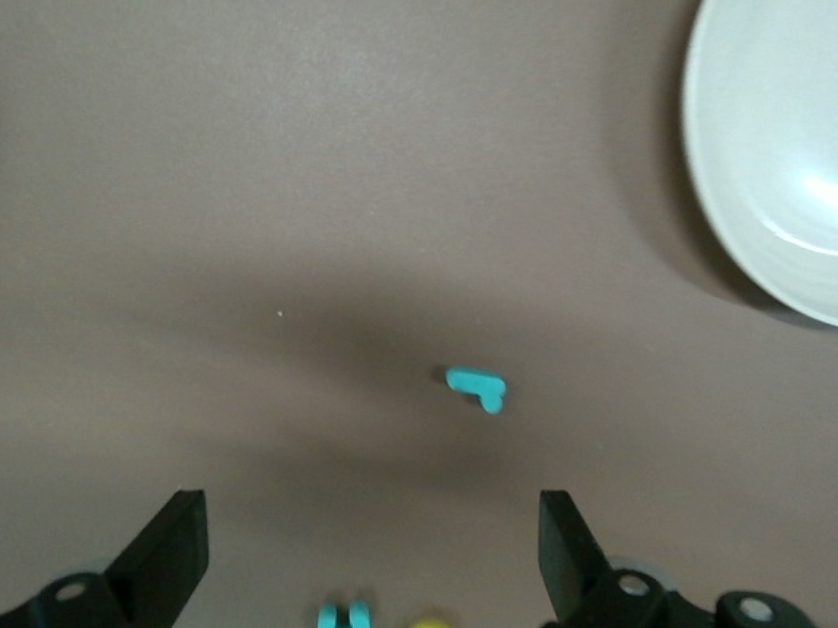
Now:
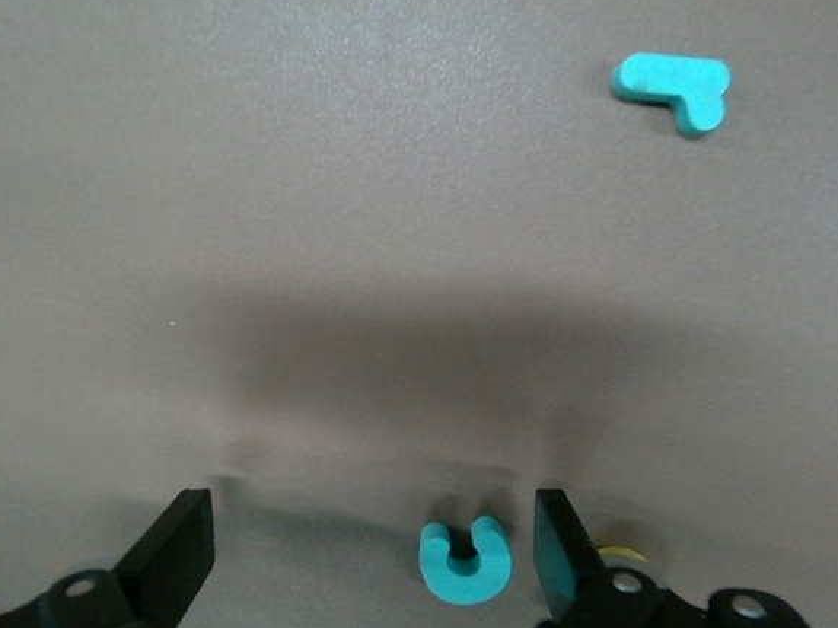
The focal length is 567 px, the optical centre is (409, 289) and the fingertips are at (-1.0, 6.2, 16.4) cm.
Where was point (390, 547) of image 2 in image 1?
[299, 615]
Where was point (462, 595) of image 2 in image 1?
out of view
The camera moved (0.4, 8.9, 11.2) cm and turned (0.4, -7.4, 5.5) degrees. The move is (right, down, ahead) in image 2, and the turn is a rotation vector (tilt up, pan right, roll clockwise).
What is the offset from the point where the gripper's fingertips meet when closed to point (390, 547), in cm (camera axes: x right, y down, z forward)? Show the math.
In image 1: (299, 615)
Lens distortion: too large to triangulate
Estimated depth ≈ 15.9 cm
Right of the camera = (x - centre x) × depth / focal length = (390 - 409) × 15.9 / 567 = -0.5 cm
Down from the camera = (y - centre y) × depth / focal length = (547 - 289) × 15.9 / 567 = 7.2 cm
Offset = (right, down, depth) - fingertips = (-0.5, 7.2, 15.9) - (-1.0, 6.2, 16.4) = (0.5, 1.0, -0.5) cm
Between the fingers? maybe
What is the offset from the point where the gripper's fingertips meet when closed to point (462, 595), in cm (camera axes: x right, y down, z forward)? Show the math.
In image 1: out of view, so can't triangulate
Estimated depth ≈ 15.2 cm
Right of the camera = (x - centre x) × depth / focal length = (462 - 409) × 15.2 / 567 = 1.4 cm
Down from the camera = (y - centre y) × depth / focal length = (595 - 289) × 15.2 / 567 = 8.2 cm
Offset = (right, down, depth) - fingertips = (1.4, 8.2, 15.2) - (-1.0, 6.2, 16.4) = (2.4, 2.0, -1.2) cm
Between the fingers? no
